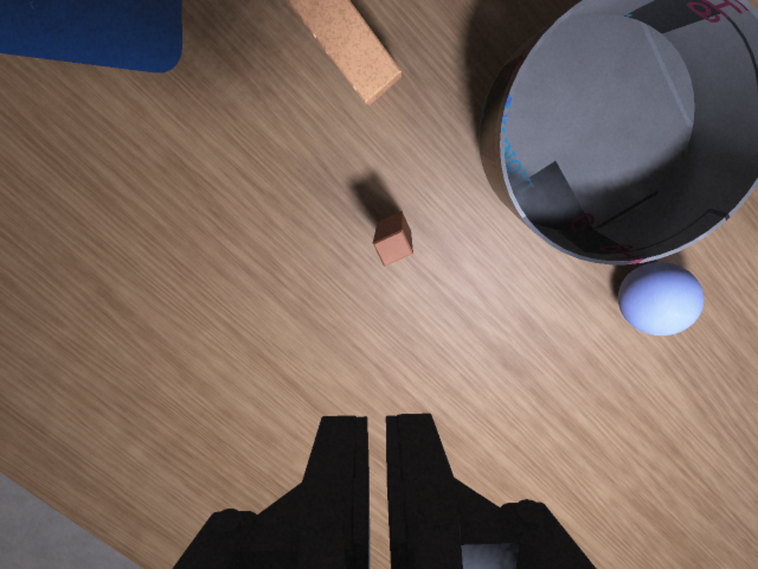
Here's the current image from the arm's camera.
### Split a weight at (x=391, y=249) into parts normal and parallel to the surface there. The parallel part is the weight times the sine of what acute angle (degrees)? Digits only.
0

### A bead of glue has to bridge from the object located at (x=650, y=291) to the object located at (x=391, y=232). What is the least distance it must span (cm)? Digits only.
11.9

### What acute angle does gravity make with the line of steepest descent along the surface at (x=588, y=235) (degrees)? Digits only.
3

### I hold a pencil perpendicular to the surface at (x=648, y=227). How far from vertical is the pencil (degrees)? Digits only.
89

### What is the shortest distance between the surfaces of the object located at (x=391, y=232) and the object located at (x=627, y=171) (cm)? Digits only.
4.9

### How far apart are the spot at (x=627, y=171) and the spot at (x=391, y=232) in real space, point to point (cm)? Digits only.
13.2

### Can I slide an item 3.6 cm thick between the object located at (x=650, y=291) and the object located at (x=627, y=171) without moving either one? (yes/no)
no

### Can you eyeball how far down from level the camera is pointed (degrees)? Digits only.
70

